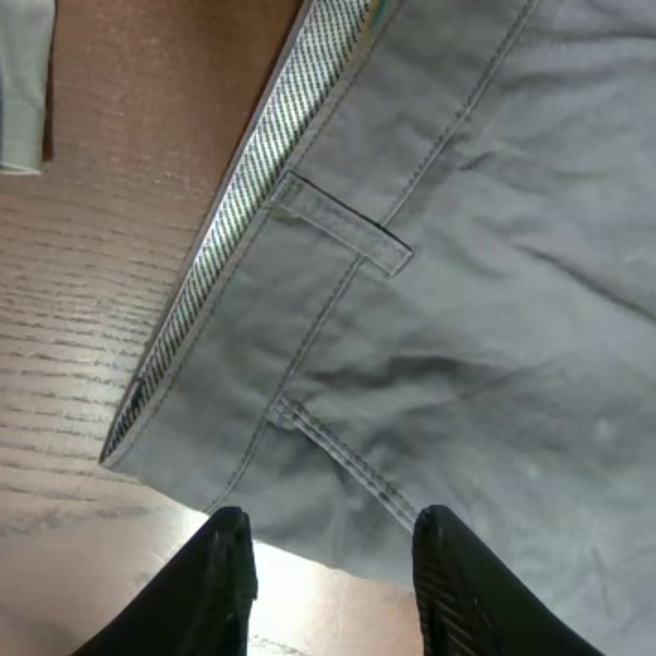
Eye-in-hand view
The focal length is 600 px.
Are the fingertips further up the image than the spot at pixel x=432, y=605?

Yes.

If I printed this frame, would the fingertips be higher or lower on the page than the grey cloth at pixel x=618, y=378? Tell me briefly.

The fingertips are lower in the frame.

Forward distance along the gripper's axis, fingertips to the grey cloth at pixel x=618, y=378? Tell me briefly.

About 131 mm along the axis.

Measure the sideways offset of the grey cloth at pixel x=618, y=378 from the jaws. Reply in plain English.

Roughly 111 mm to the right for the grey cloth at pixel x=618, y=378.

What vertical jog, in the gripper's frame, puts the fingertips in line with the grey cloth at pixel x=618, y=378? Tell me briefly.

It's 50 mm down.

